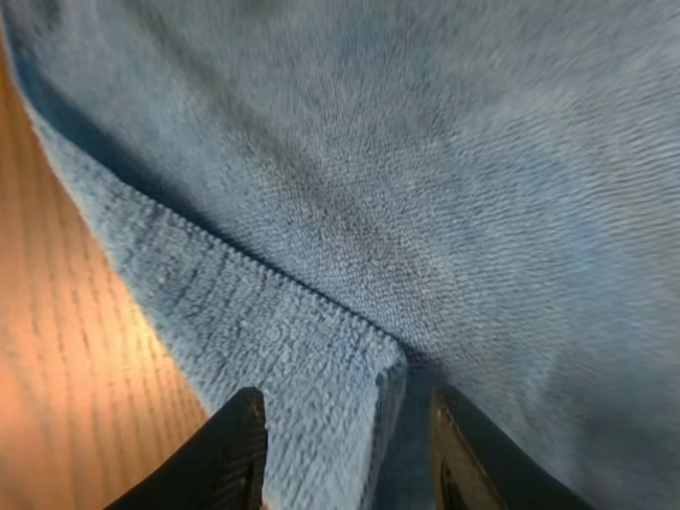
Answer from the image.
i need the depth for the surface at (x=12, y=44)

around 19.2 cm

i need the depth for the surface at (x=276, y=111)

around 16.3 cm

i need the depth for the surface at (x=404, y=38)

around 15.5 cm

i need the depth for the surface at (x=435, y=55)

around 15.2 cm

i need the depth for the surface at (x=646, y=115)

around 13.6 cm

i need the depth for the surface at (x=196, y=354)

around 15.9 cm

